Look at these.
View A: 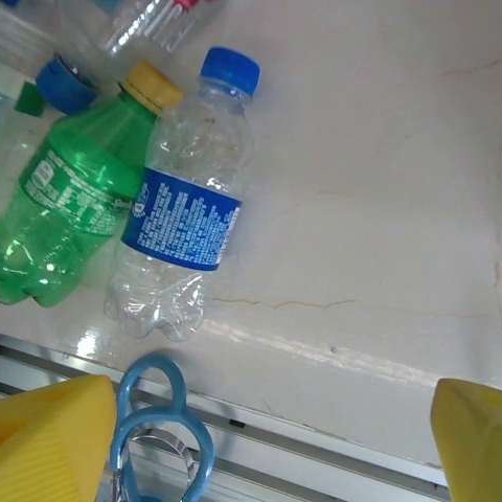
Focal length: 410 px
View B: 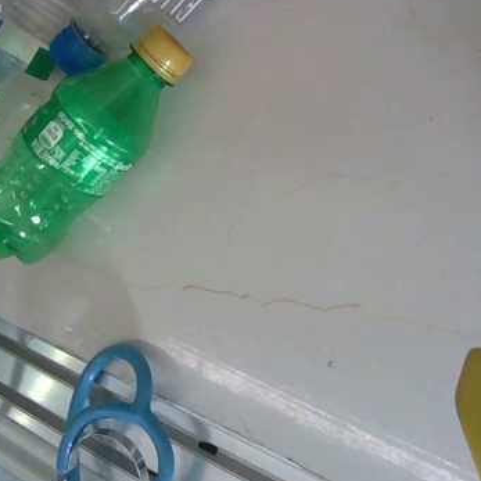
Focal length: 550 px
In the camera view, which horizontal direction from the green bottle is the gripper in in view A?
right
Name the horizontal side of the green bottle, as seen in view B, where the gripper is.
right
